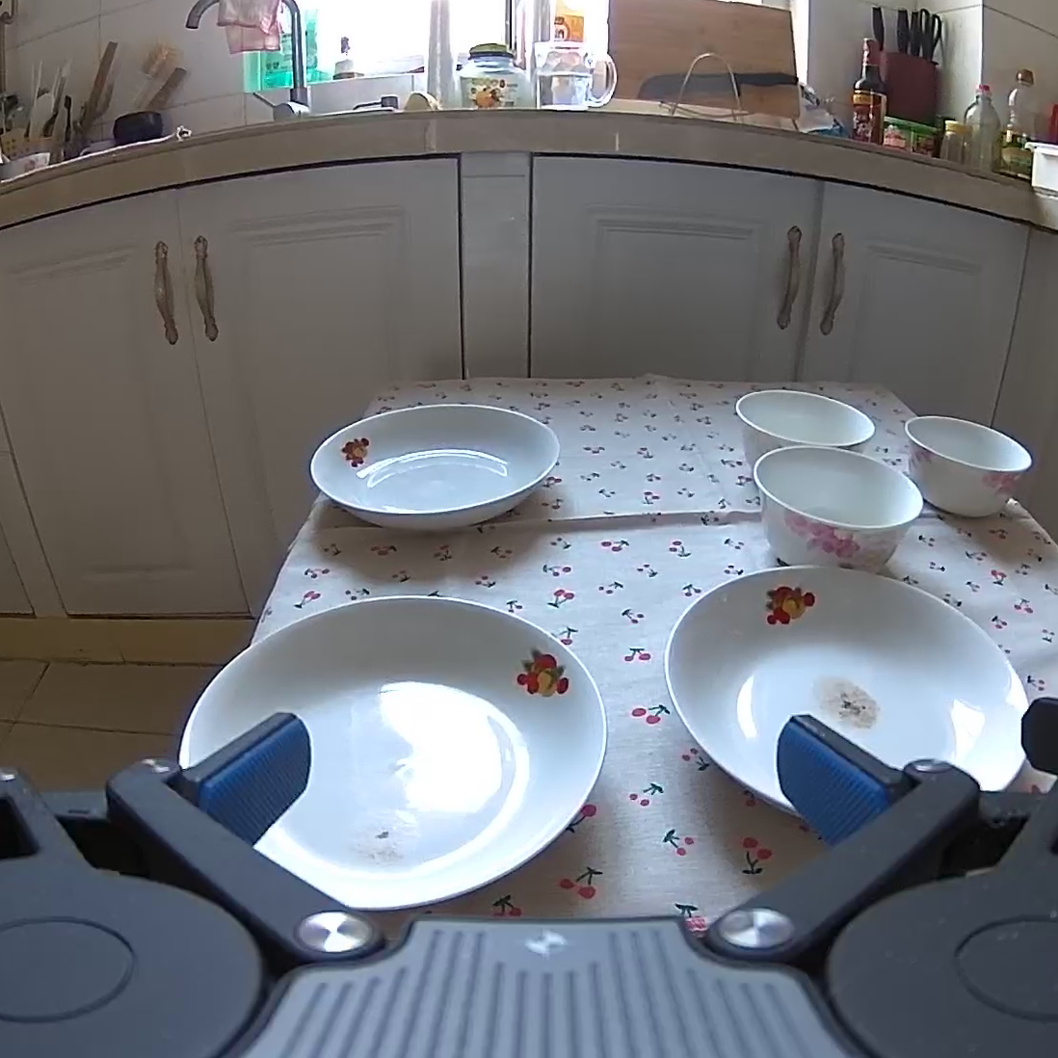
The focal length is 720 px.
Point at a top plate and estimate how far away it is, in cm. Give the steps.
Position in the image: (433, 466)
Opposite edges: (311, 474), (556, 459)
Apparent span = √((556 − 311)² + (474 − 459)²) = 245 px
Actual span ≈ 18.0 cm
Distance from the camera = focal length × actual span ÷ apparent span = 720 × 18.0 ÷ 245 = 52.9 cm
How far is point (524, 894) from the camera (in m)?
0.254
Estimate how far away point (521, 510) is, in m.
0.514
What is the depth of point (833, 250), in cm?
86.8
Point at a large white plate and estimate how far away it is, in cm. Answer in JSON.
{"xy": [903, 675], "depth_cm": 34.5}
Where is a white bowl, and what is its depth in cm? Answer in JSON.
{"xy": [967, 471], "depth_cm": 46.8}
